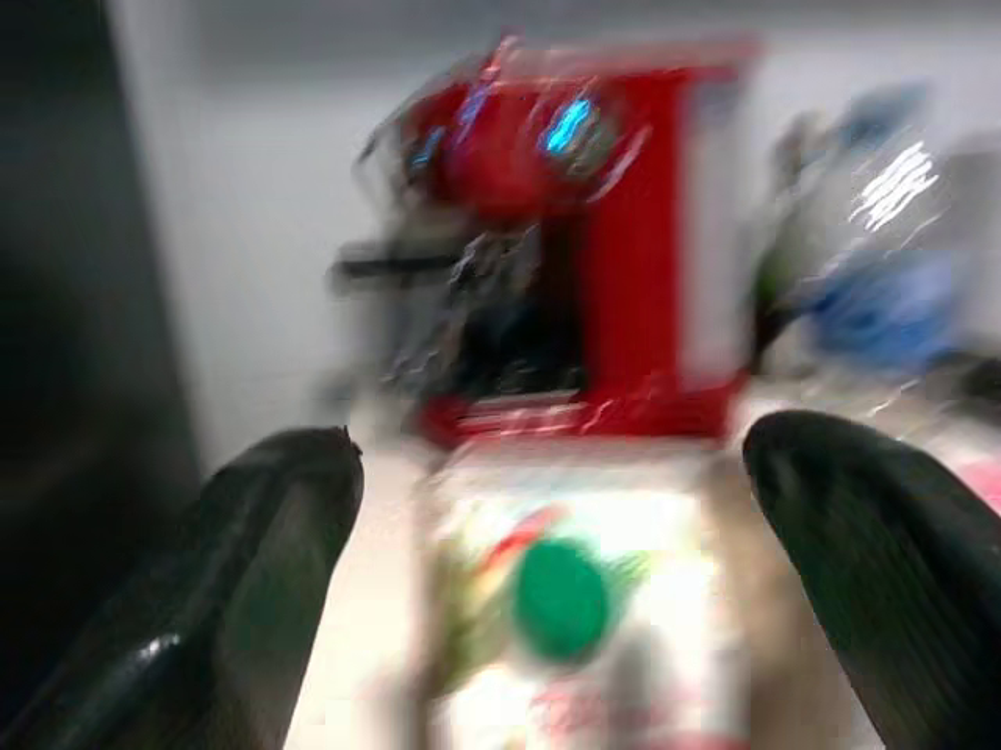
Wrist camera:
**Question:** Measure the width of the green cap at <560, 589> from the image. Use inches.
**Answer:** 1.0 inches.

